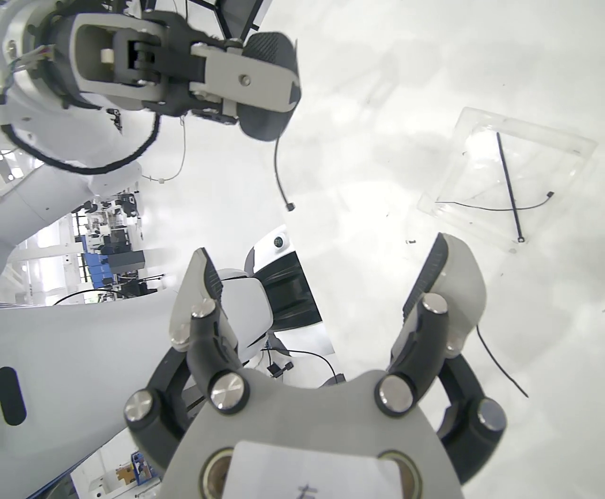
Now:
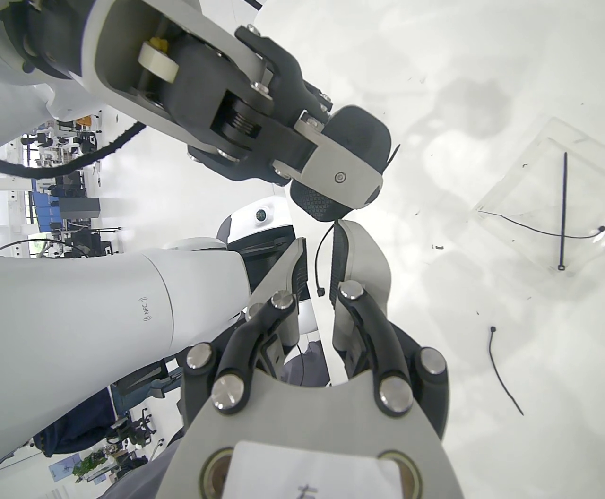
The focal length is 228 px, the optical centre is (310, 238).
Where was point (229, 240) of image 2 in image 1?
[254, 270]
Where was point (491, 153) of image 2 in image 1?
[433, 149]
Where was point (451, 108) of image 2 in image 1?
[393, 119]
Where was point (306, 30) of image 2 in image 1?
hidden
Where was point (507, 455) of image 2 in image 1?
[526, 443]
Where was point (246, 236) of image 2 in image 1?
[269, 264]
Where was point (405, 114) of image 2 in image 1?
[359, 132]
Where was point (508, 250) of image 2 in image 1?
[470, 233]
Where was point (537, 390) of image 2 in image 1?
[536, 368]
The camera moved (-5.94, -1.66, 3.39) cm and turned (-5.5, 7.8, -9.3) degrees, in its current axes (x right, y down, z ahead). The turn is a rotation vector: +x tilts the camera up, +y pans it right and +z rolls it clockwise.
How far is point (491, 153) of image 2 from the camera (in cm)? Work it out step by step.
In image 1: (433, 149)
Lens distortion: small
Without the rotation = (433, 149) rotated by (5.5, -7.8, 9.3) degrees = (413, 148)
Shift in x = 413 - 491 = -78 px
Pixels from centre = 413 - 310 = 103 px
Depth = (focal length · move right - pixels from centre · move ahead) / shift = (228 · (-5.94) - 103 · 3.39) / (-78) = (-1354.32 - 349.17) / (-78) = -1703.49 / (-78) = 21.8 cm
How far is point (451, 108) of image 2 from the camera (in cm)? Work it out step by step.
In image 1: (393, 119)
Lens distortion: small
Without the rotation = (393, 119) rotated by (5.5, -7.8, 9.3) degrees = (382, 109)
Shift in x = 382 - 451 = -69 px
Pixels from centre = 382 - 310 = 72 px
Depth = (focal length · move right - pixels from centre · move ahead) / shift = (228 · (-5.94) - 72 · 3.39) / (-69) = (-1354.32 - 244.08) / (-69) = -1598.4 / (-69) = 23.2 cm
